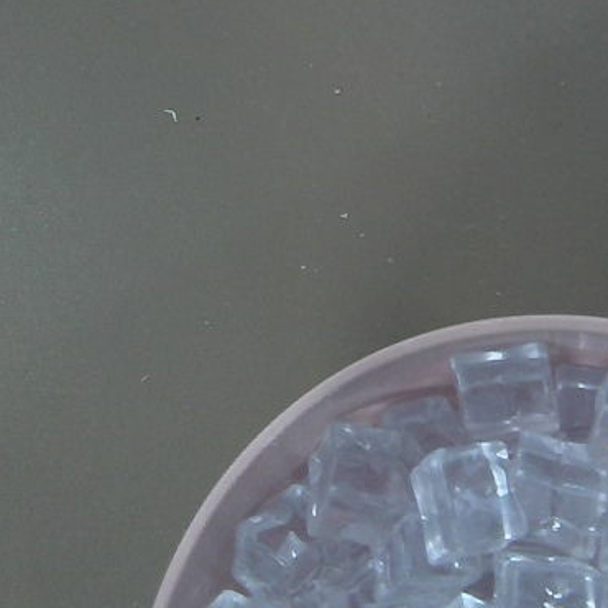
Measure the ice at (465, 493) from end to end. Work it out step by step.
Real size: about 2.7 cm
Endpoints: (456, 447), (479, 555)
Size in pixels = sqrt((479 - 456)^2 + (555 - 447)^2) = 110 px
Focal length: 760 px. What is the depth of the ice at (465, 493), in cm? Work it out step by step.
Distance from the camera = focal length * real size / size in pixels = 760 * 2.7 / 110 = 18.7 cm
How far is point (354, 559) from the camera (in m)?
0.203
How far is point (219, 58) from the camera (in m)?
0.312
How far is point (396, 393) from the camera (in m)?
0.207
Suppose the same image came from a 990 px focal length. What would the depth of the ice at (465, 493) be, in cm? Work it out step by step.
Distance from the camera = focal length * real size / size in pixels = 990 * 2.7 / 110 = 24.3 cm
